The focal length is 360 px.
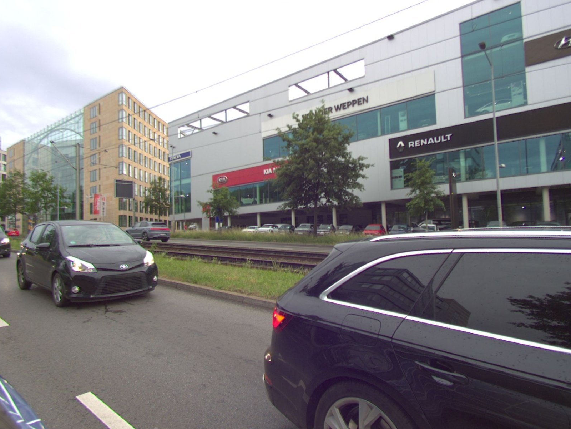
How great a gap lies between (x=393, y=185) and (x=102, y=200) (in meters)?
55.1

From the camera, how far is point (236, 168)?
5083 centimetres

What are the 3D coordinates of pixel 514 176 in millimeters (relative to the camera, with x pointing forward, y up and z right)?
(29470, 3052, 19048)

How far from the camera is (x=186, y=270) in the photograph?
9.75 meters

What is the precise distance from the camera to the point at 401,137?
35708mm

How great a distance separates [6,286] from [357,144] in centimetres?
3497

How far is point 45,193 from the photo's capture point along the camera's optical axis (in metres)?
65.7

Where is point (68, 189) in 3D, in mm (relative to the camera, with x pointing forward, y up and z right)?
(67888, 4578, -41231)

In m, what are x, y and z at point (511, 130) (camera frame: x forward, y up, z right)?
(29.60, 6.79, 18.86)

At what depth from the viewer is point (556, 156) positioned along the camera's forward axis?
27.8 metres

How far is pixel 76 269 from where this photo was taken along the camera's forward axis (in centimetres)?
617

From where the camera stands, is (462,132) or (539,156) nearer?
(539,156)

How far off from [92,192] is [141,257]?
266ft

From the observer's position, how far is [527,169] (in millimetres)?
29105

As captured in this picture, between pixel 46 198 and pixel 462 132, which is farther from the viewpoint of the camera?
pixel 46 198

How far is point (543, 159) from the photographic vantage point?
28.3 metres

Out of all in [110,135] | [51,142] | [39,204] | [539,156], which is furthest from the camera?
[110,135]

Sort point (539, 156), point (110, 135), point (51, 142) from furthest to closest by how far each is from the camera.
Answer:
point (110, 135) → point (539, 156) → point (51, 142)

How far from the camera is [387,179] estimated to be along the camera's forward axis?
3650 centimetres

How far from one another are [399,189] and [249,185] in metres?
21.2

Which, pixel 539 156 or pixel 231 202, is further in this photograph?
pixel 231 202

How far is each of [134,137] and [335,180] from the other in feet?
204

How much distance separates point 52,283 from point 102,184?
76.9 m
